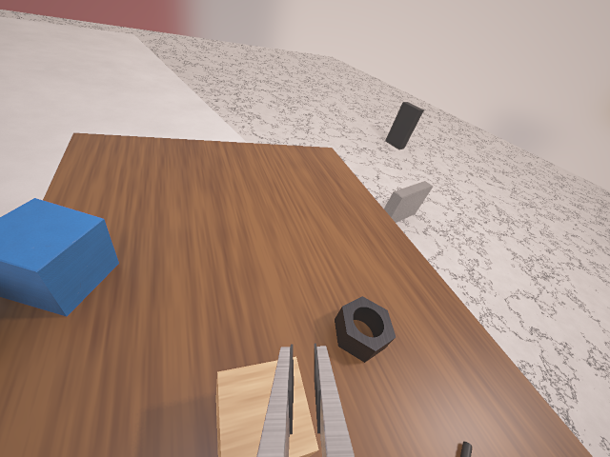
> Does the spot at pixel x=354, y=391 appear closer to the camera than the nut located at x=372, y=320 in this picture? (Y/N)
Y.
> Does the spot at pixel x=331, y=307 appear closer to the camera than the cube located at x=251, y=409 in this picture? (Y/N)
N.
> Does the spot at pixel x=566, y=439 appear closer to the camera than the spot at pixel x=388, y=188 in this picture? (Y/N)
Y.
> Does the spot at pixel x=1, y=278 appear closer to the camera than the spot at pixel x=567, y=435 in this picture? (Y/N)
Y.
